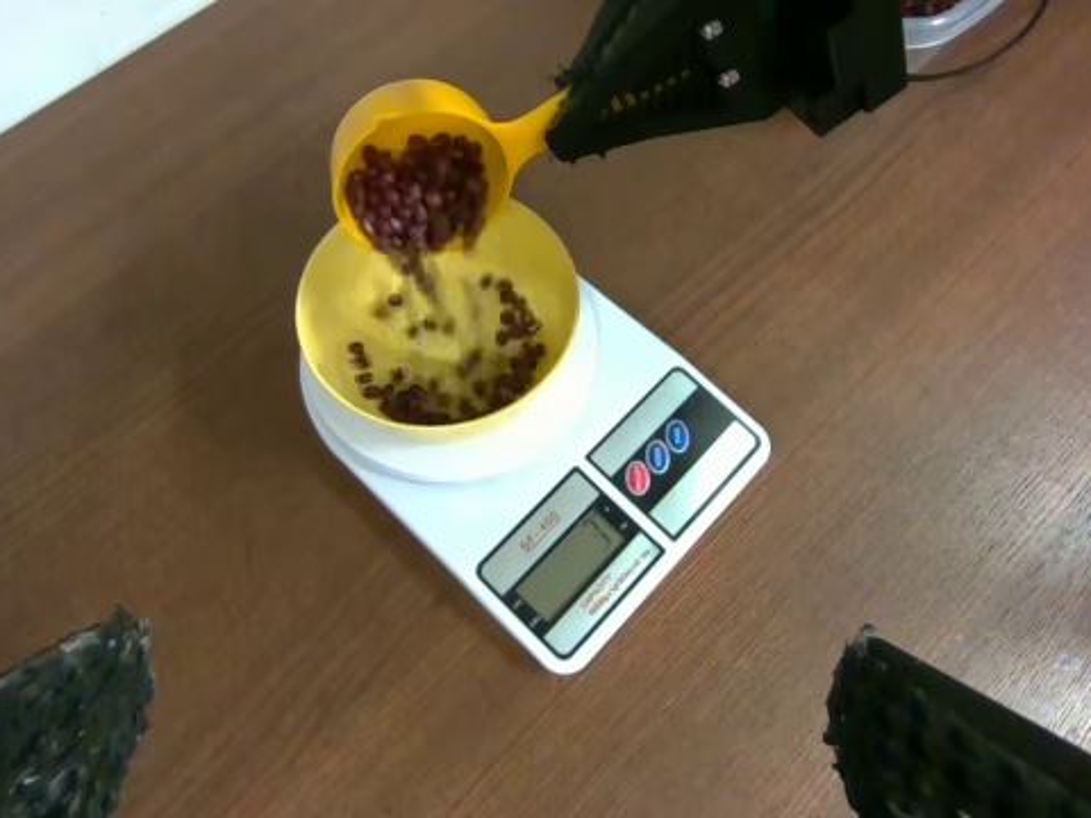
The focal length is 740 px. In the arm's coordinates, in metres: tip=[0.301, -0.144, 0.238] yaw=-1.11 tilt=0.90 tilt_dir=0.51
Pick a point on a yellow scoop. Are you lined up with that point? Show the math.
Yellow scoop: at (412, 105)
Spot straight below the gripper: (531, 732)
Error right in the image ≈ -0.035 m
Error up in the image ≈ 0.187 m
Image right, in the arm's axes = (cos(yaw), sin(yaw)) = (cos(-1.11), sin(-1.11)) = (0.445, -0.896)
Image up, in the arm's axes = (-sin(yaw), cos(yaw)) = (0.896, 0.445)
Move = error right * image right + error up * image up = -0.035 * (0.445, -0.896) + 0.187 * (0.896, 0.445) = (0.152, 0.115) m
Target = tip + move = (0.301, -0.144) + (0.152, 0.115) = (0.453, -0.029) m
Length of the move = sqrt(0.152^2 + 0.115^2) = 0.191 m
Lined up (within 0.02 m)? 0.191 >= 0.02, so no
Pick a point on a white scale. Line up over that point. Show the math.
White scale: at (562, 507)
Spot straight below the gripper: (531, 732)
Error right in the image ≈ 0.015 m
Error up in the image ≈ 0.094 m
Image right, in the arm's axes = (cos(yaw), sin(yaw)) = (cos(-1.11), sin(-1.11)) = (0.445, -0.896)
Image up, in the arm's axes = (-sin(yaw), cos(yaw)) = (0.896, 0.445)
Move = error right * image right + error up * image up = 0.015 * (0.445, -0.896) + 0.094 * (0.896, 0.445) = (0.091, 0.028) m
Target = tip + move = (0.301, -0.144) + (0.091, 0.028) = (0.392, -0.116) m
Length of the move = sqrt(0.091^2 + 0.028^2) = 0.095 m
Lined up to begin with (within 0.02 m)? 0.095 >= 0.02, so no
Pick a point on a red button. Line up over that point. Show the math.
Red button: at (639, 478)
Spot straight below the gripper: (531, 732)
Error right in the image ≈ 0.051 m
Error up in the image ≈ 0.110 m
Image right, in the arm's axes = (cos(yaw), sin(yaw)) = (cos(-1.11), sin(-1.11)) = (0.445, -0.896)
Image up, in the arm's axes = (-sin(yaw), cos(yaw)) = (0.896, 0.445)
Move = error right * image right + error up * image up = 0.051 * (0.445, -0.896) + 0.110 * (0.896, 0.445) = (0.121, 0.003) m
Target = tip + move = (0.301, -0.144) + (0.121, 0.003) = (0.422, -0.141) m
Length of the move = sqrt(0.121^2 + 0.003^2) = 0.121 m
Lined up to begin with (within 0.02 m)? 0.121 >= 0.02, so no
